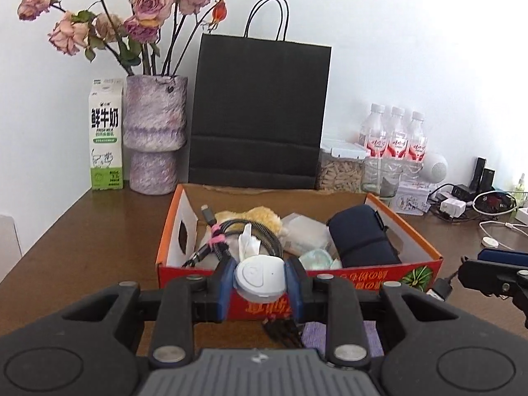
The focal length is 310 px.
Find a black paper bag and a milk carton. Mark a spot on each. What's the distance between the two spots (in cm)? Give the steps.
Black paper bag: at (259, 92), depth ≈ 56.4 cm
Milk carton: at (105, 100), depth ≈ 54.7 cm
Offset in the image plane ≈ 30.8 cm
Depth offset = 56.4 − 54.7 = 1.7 cm
Total distance = √(offset in the image plane² + depth offset²) = √(30.8² + 1.7²) = 30.8 cm
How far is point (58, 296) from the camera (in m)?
0.289
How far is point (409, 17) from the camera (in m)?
0.628
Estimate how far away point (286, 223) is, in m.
0.446
